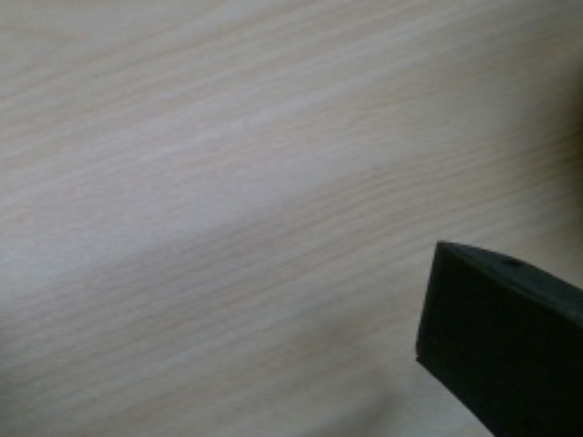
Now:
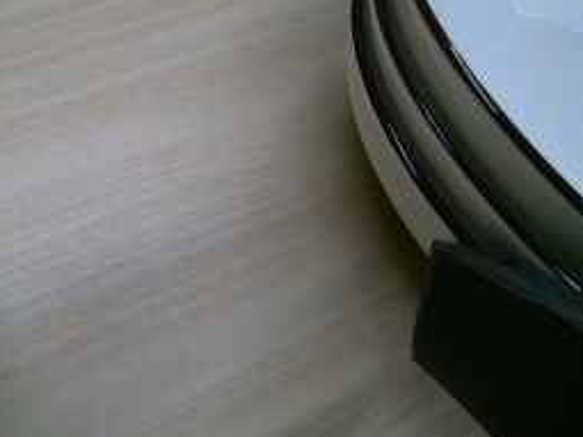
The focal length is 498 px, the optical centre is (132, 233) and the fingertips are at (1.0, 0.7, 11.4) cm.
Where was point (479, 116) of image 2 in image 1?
out of view
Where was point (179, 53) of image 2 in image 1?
[373, 66]
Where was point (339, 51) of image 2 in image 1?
[582, 44]
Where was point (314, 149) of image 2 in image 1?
[538, 169]
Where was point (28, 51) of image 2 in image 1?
[216, 70]
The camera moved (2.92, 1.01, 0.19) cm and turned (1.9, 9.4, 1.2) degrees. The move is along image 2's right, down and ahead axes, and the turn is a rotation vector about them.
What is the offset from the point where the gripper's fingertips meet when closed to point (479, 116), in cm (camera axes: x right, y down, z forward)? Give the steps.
Match in image 1: out of view, so can't triangulate
Estimated depth ≈ 7.3 cm
Right of the camera = (x − centre x) × depth ÷ focal length = (479 − 132) × 7.3 ÷ 498 = 5.1 cm
Down from the camera = (y − centre y) × depth ÷ focal length = (116 − 233) × 7.3 ÷ 498 = -1.7 cm
From the fingertips = (right, down, depth) − fingertips = (5.1, -1.7, 7.3) − (1.0, 0.7, 11.4) = (4.1, -2.4, -4.1) cm
Is that point where the fingertips would close? no
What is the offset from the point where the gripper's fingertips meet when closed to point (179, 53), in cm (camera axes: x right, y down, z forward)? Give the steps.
Match in image 1: (373, 66)
Lens distortion: small
Corrected for the turn = (373, 66) rotated by (-1.9, -9.4, -1.2) degrees = (274, 90)
Disparity in x = 274 − 179 = 95 px
Pixels from centre = 274 − 132 = 142 px
Depth = (focal length × move right − pixels from centre × move ahead) ÷ disparity = (498 × 2.92 − 142 × 0.19) ÷ 95 = (1454.16 − 26.98) ÷ 95 = 1427.18 ÷ 95 = 15.0 cm
Right of the camera = (x − centre x) × depth ÷ focal length = (179 − 132) × 15.0 ÷ 498 = 1.4 cm
Down from the camera = (y − centre y) × depth ÷ focal length = (53 − 233) × 15.0 ÷ 498 = -5.4 cm
From the fingertips = (right, down, depth) − fingertips = (1.4, -5.4, 15.0) − (1.0, 0.7, 11.4) = (0.4, -6.1, 3.6) cm
Is that point where the fingertips would close? no
